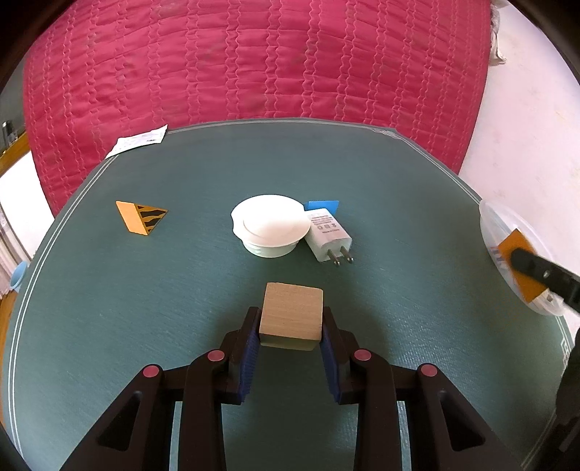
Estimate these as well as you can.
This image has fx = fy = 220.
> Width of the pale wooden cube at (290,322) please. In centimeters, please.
Just about 2.9 centimeters.
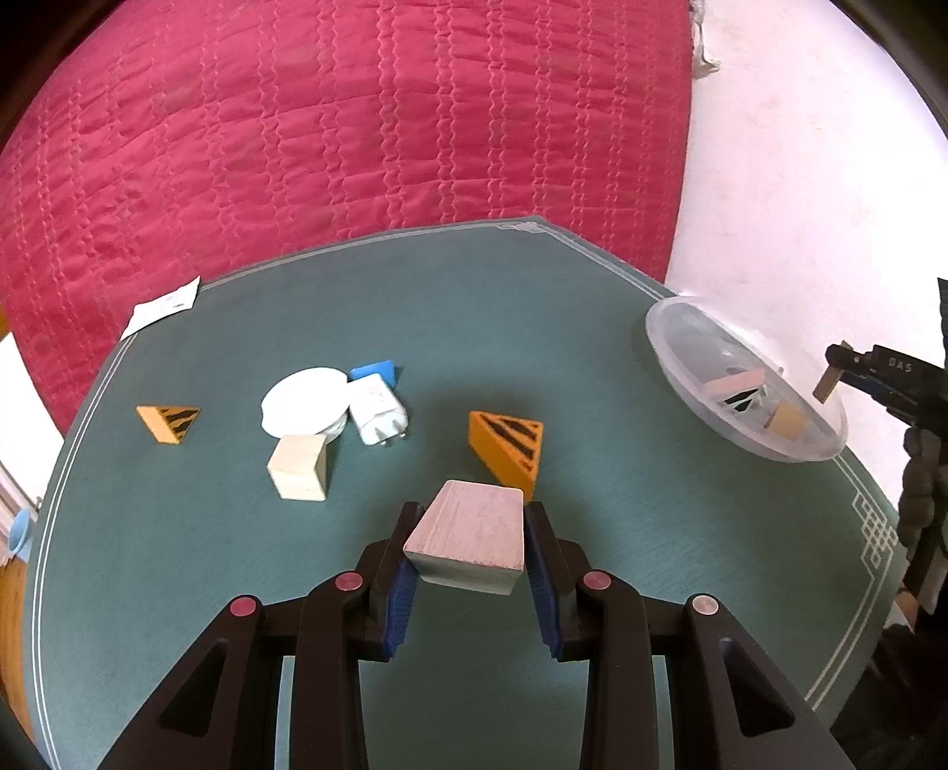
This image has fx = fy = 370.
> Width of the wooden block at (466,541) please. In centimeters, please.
Just about 2.8 centimeters.
